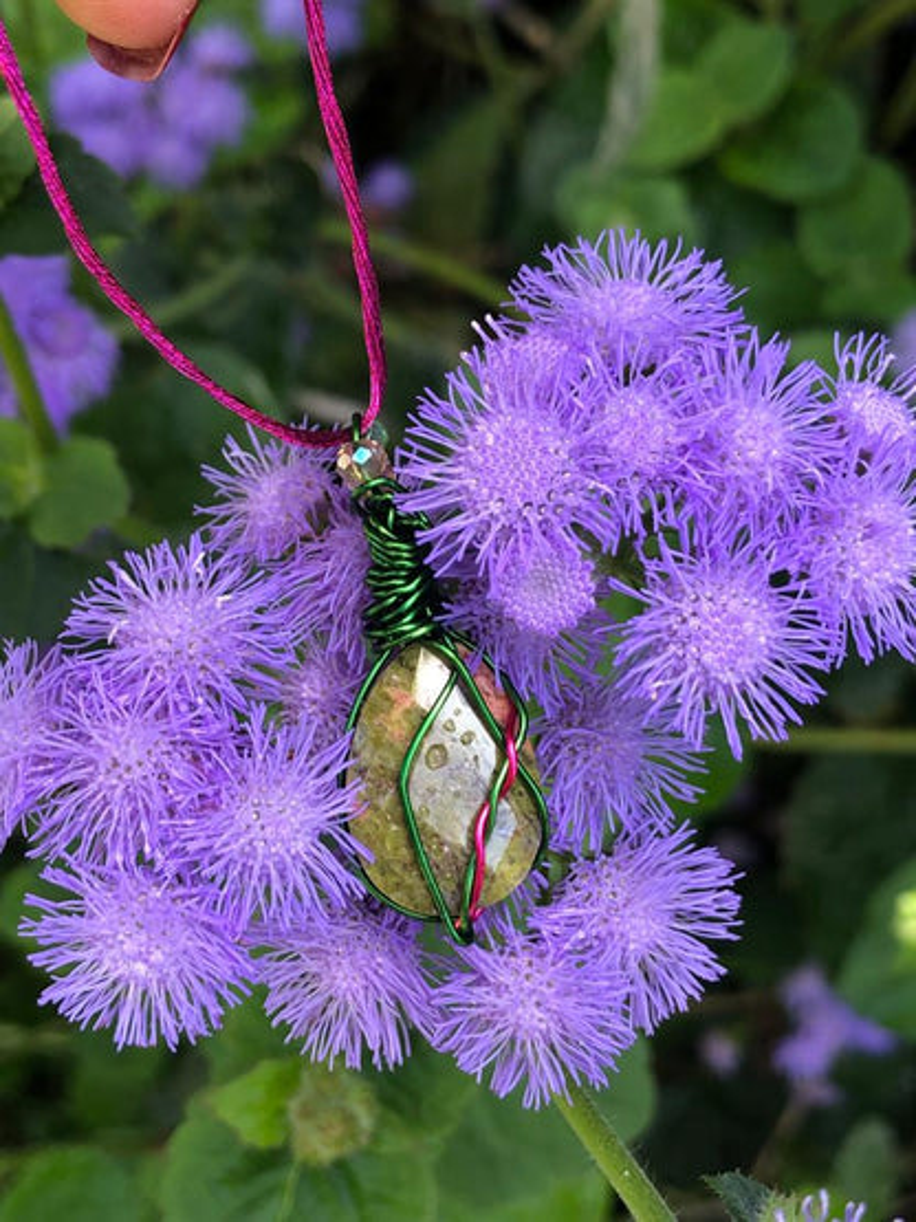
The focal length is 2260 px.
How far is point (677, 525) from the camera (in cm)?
17.3
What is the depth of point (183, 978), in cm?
17.0
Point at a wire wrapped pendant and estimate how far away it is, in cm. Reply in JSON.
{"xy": [434, 736], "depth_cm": 17.0}
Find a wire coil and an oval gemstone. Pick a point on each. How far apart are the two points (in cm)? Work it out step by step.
Wire coil: pixel (395, 571), depth ≈ 17.1 cm
Oval gemstone: pixel (439, 784), depth ≈ 17.0 cm
Difference across the image ≈ 1.6 cm
Depth difference = 17.1 - 17.0 = 0.1 cm
Total distance = √(difference across the image² + depth difference²) = √(1.6² + 0.1²) = 1.6 cm
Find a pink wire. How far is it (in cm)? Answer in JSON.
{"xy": [487, 813], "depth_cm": 16.8}
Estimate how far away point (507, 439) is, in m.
0.169
